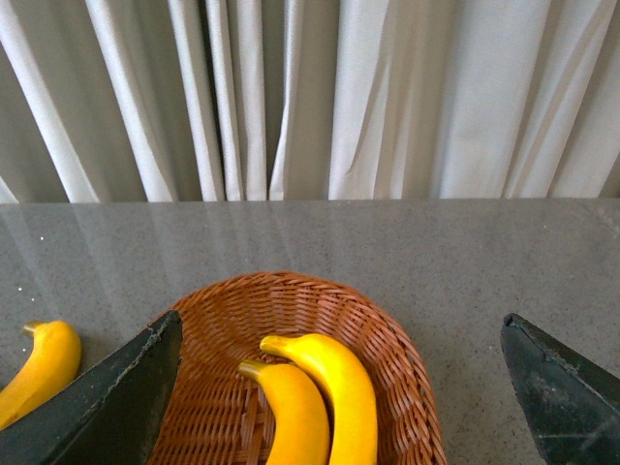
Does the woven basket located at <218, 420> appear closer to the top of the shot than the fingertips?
no
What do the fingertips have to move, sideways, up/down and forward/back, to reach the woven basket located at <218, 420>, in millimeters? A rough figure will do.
left 82, down 213, forward 117
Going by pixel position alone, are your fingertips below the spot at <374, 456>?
no
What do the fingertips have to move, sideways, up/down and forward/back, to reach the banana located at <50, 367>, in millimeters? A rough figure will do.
left 235, down 196, forward 155
